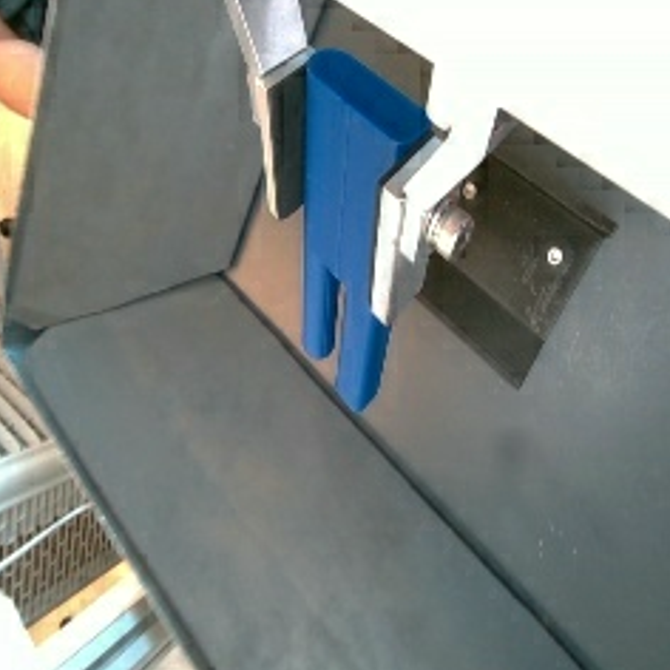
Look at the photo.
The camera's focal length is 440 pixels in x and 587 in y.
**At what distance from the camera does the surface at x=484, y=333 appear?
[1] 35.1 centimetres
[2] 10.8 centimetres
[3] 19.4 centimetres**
1

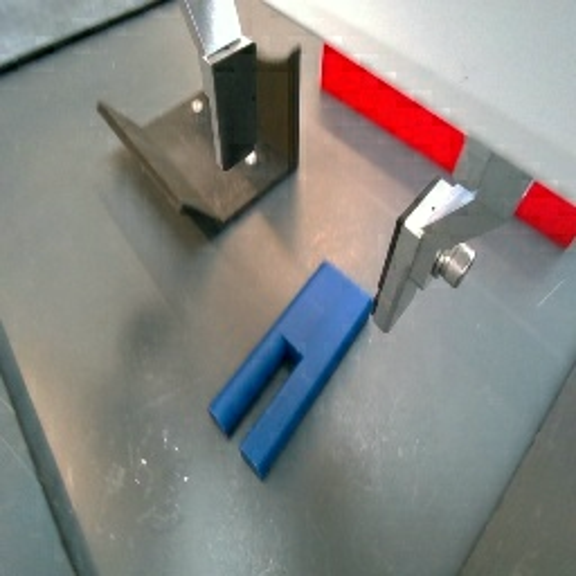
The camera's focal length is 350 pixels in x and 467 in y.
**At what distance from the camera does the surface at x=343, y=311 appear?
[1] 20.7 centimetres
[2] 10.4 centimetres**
1

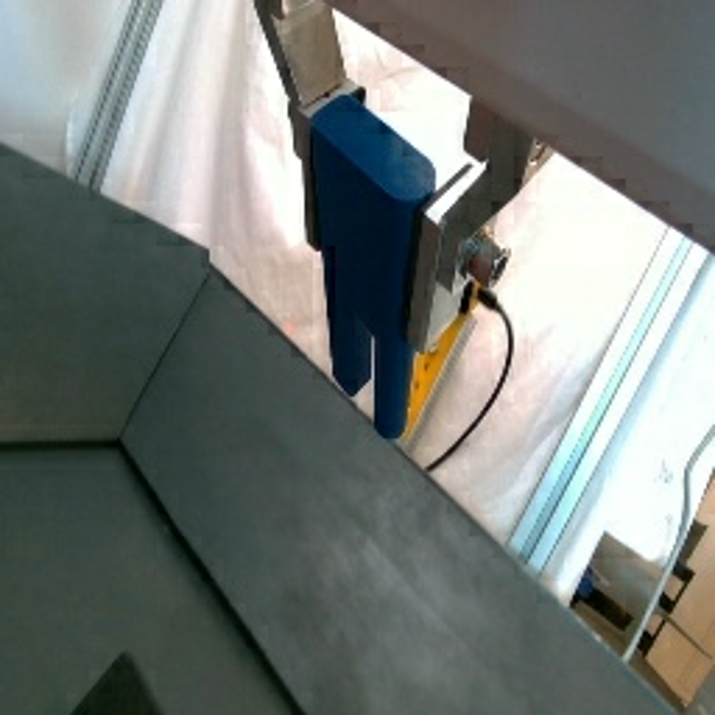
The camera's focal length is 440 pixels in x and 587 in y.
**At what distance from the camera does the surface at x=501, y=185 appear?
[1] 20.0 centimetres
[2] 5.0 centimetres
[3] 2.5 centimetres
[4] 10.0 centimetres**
4

